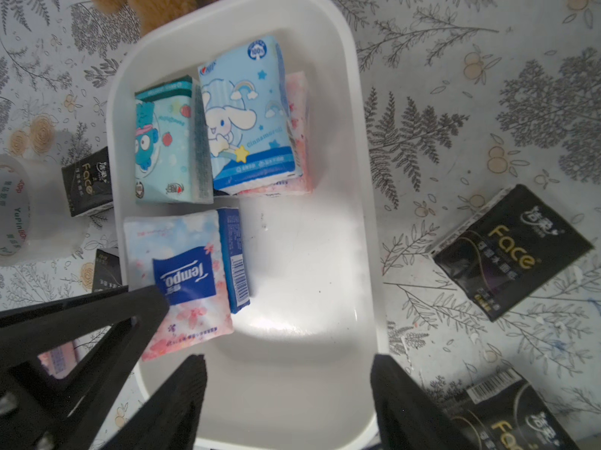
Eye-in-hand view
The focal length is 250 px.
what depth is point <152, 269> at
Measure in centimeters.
Close to 15.7 cm.
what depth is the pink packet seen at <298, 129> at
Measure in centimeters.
Close to 16.6 cm.
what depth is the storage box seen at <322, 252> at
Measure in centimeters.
Close to 19.4 cm.
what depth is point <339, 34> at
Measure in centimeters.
Close to 12.7 cm.
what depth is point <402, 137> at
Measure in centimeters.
Close to 18.3 cm.
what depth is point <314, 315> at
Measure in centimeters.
Close to 19.7 cm.
